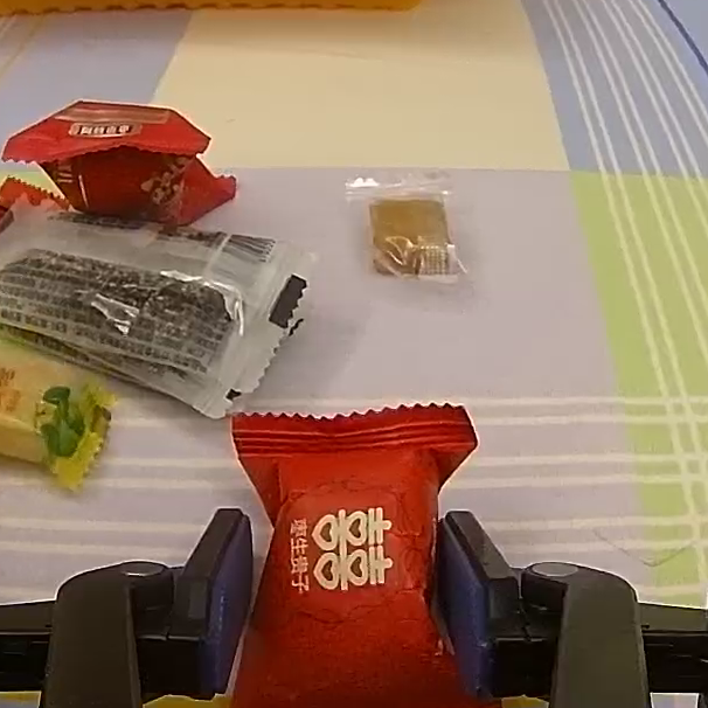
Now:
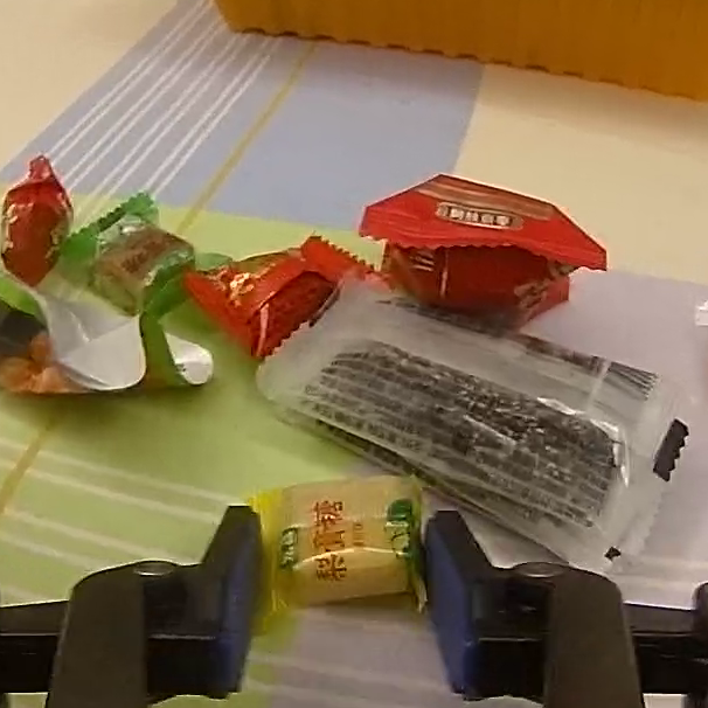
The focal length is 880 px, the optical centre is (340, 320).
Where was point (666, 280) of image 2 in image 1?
[337, 169]
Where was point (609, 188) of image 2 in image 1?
[290, 99]
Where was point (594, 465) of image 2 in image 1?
[209, 320]
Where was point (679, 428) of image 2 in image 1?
[296, 282]
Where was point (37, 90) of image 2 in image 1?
out of view
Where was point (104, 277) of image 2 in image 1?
out of view
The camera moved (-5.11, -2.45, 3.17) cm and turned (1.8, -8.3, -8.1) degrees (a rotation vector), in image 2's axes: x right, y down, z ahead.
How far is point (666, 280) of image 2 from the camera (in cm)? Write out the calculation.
Match in image 1: (337, 169)
Lens distortion: too large to triangulate
Depth by eye ≈ 24.3 cm
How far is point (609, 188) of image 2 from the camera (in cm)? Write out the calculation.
Match in image 1: (290, 99)
Lens distortion: too large to triangulate
Depth by eye ≈ 27.8 cm
